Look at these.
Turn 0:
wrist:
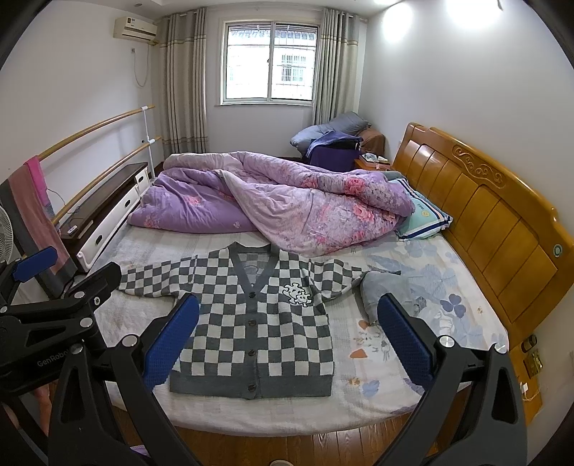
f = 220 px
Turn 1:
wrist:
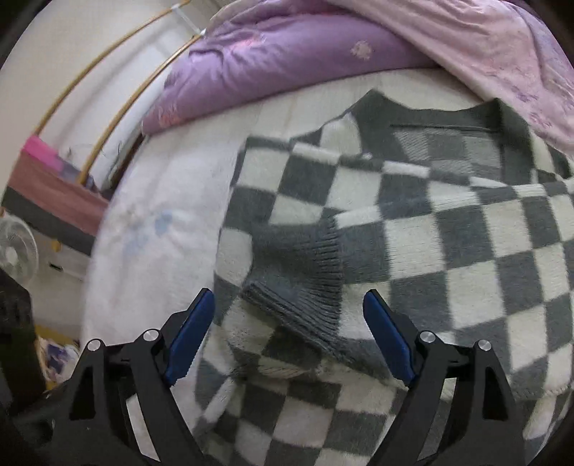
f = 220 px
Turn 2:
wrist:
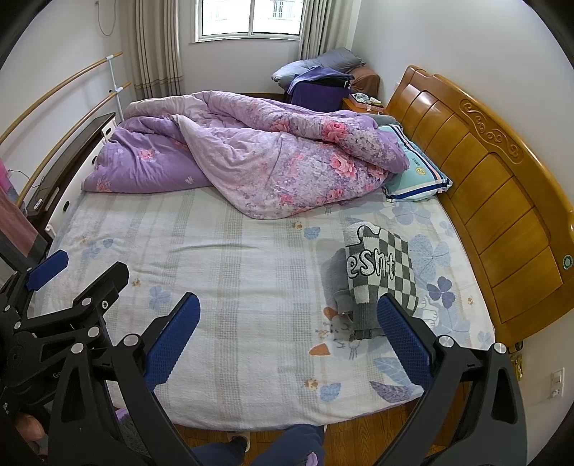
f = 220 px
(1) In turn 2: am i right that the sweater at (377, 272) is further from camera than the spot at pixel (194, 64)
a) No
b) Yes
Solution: a) No
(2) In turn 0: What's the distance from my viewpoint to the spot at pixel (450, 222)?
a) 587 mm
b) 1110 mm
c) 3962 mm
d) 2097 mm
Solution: b) 1110 mm
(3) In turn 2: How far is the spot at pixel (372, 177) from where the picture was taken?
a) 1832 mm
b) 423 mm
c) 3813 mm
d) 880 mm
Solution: d) 880 mm
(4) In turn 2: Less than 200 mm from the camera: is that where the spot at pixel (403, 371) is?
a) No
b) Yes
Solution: a) No
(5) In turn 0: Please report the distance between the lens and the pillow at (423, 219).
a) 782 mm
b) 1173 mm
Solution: b) 1173 mm
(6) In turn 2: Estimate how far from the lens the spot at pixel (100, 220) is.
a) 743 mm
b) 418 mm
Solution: a) 743 mm
